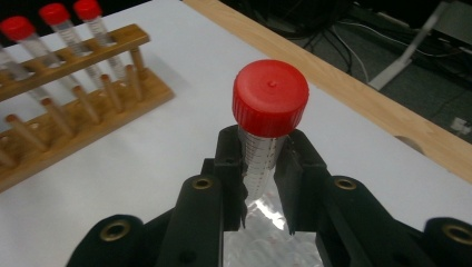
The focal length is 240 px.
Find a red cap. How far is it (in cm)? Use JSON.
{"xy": [271, 92], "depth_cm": 5.8}
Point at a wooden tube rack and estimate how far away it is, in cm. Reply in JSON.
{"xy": [41, 140], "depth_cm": 26.0}
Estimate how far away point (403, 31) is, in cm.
170.2
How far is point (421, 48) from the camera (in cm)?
155.5
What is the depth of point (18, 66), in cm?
23.5
